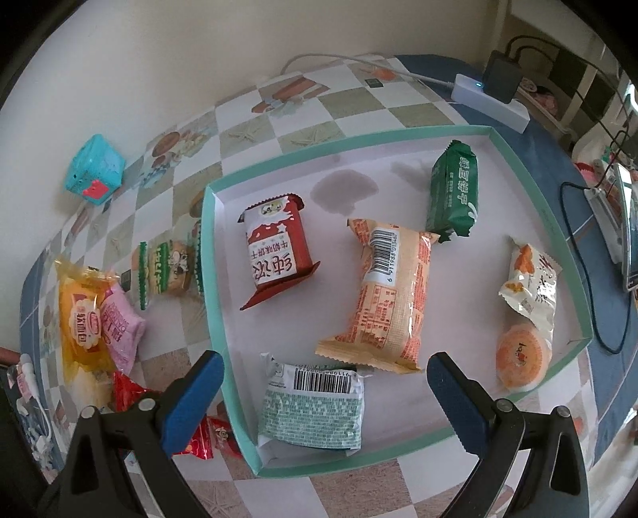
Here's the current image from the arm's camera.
the surface at 393,388/the surface at 227,242 farther from lens = surface at 227,242
distance from camera to the surface at 360,120 (millimeters) = 219
the surface at 235,208 distance from the surface at 178,460 (millimeters) = 235
the surface at 503,278 compared to the surface at 266,86, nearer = surface at 503,278
the surface at 235,208 range from camera (millimeters) = 198
the surface at 266,86 ↔ the surface at 360,120 distance (millimeters) = 157
the surface at 178,460 z distance from camera (millimeters) = 145
the surface at 227,242 / the surface at 503,278 distance (millimeters) = 225
